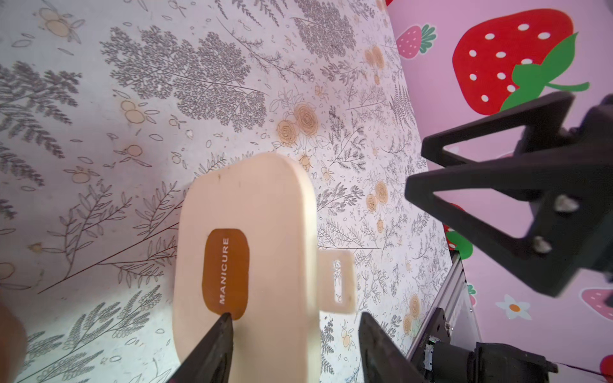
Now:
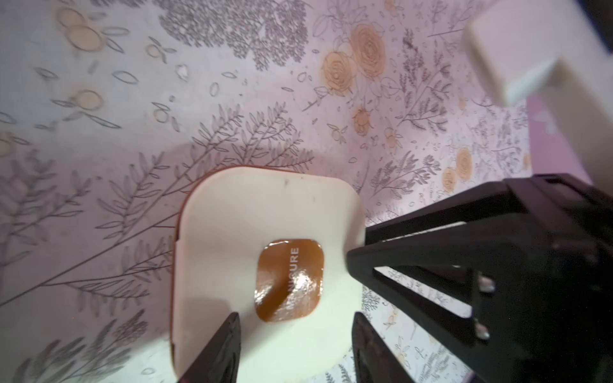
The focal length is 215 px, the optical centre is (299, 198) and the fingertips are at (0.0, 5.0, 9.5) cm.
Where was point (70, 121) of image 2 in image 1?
[123, 162]
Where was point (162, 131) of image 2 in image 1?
[176, 169]
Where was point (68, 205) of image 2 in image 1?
[117, 213]
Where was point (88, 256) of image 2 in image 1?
[127, 246]
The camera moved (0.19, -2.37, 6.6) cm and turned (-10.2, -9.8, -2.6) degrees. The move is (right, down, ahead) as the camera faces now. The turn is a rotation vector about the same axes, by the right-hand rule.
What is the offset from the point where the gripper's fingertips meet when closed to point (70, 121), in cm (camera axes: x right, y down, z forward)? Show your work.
In image 1: (123, 162)
Lens distortion: small
Corrected for the turn = (123, 162) rotated by (10.2, 9.8, 2.6) degrees = (173, 121)
Disparity in x = 173 − 70 = 103 px
Pixels from centre = 173 − 299 = -126 px
Depth = (focal length × move right − pixels from centre × move ahead) ÷ disparity = (215 × 0.19 − (-126) × 6.6) ÷ 103 = (40.85 − (-831.6)) ÷ 103 = 872.45 ÷ 103 = 8.5 cm
Right of the camera ≈ -9.1 cm
Down from the camera ≈ -2.9 cm
Offset = (right, down, depth) − fingertips = (-9.1, -2.9, 8.5) − (0.0, 5.0, 9.5) = (-9.1, -7.9, -1.0) cm
Would the fingertips close on that exact spot? no
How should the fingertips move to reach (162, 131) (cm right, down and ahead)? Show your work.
In image 1: (176, 169)
Lens distortion: small
Corrected for the turn = (176, 169) rotated by (10.2, 9.8, 2.6) degrees = (219, 128)
Disparity in x = 219 − 162 = 57 px
Pixels from centre = 219 − 299 = -80 px
Depth = (focal length × move right − pixels from centre × move ahead) ÷ disparity = (215 × 0.19 − (-80) × 6.6) ÷ 57 = (40.85 − (-528)) ÷ 57 = 568.85 ÷ 57 = 10.0 cm
Right of the camera ≈ -6.4 cm
Down from the camera ≈ -2.9 cm
Offset = (right, down, depth) − fingertips = (-6.4, -2.9, 10.0) − (0.0, 5.0, 9.5) = (-6.4, -7.9, 0.5) cm
Would the fingertips close on that exact spot? no
